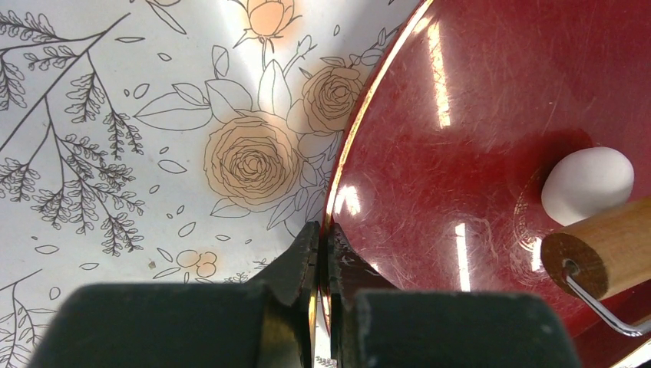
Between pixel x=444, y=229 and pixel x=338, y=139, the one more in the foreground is pixel x=338, y=139.
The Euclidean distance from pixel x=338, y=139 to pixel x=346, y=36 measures 40 millimetres.
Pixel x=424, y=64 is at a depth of 131 millimetres.
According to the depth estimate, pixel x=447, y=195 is 160 millimetres from the camera.
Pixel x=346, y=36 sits 123 millimetres from the camera.
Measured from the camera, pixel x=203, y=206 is 134 millimetres away.
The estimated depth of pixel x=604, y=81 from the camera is 161 millimetres.
